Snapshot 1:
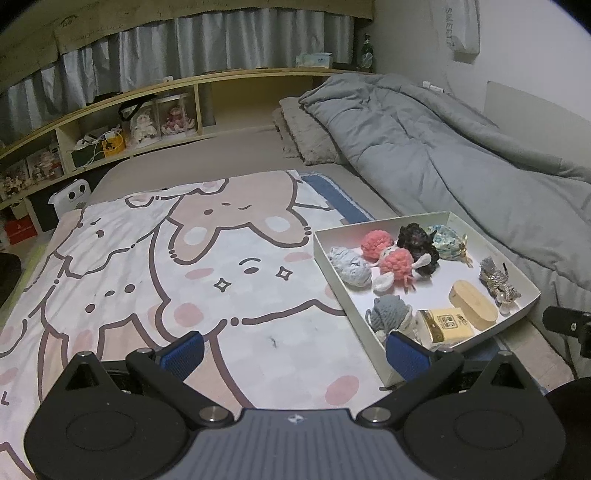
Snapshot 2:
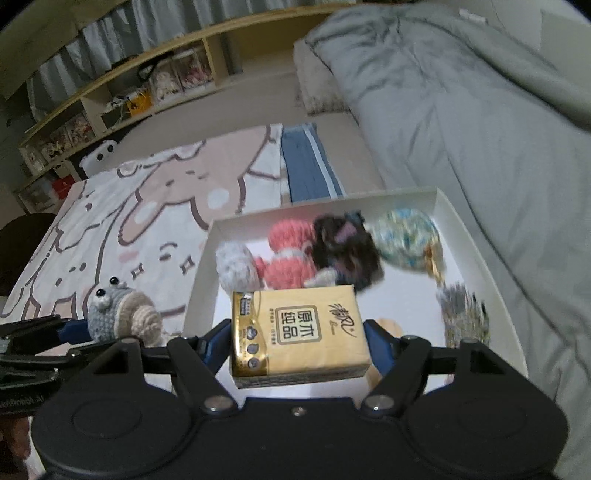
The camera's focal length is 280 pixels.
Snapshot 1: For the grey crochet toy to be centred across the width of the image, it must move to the left.
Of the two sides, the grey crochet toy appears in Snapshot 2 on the left.
